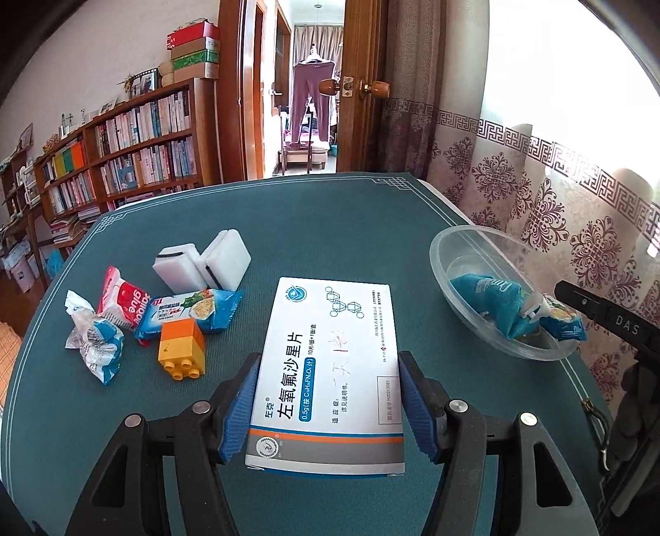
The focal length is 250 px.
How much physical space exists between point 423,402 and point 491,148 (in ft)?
2.116

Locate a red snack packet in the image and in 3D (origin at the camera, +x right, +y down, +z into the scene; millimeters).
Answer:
[120,305], at (-199, 15, 178)

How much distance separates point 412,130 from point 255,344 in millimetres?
873

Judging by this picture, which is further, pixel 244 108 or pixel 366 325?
pixel 244 108

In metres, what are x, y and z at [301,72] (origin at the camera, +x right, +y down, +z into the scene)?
(-0.291, -2.080, 1.751)

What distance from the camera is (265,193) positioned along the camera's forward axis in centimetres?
43.8

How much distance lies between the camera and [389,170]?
0.864 meters

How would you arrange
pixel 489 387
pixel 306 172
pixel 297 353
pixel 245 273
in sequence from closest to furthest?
pixel 297 353 → pixel 489 387 → pixel 245 273 → pixel 306 172

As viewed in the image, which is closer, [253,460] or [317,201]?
[253,460]

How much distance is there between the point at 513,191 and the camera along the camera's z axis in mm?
495

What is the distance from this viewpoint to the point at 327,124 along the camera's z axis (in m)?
2.169

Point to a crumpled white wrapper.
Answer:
(93, 334)

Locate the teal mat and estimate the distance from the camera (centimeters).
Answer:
[289,231], 34.4 centimeters

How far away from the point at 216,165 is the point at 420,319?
4.426 ft

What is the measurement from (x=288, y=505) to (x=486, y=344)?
0.733ft

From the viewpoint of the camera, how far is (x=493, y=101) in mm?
386

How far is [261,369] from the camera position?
106 millimetres

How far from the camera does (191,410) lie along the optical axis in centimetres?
6.9

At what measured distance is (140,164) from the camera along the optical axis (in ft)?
3.151

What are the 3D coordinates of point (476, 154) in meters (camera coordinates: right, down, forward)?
(0.360, -0.339, 0.496)

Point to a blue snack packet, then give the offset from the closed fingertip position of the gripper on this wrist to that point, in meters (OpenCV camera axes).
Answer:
(190, 309), offset (-0.131, -0.017, 0.079)
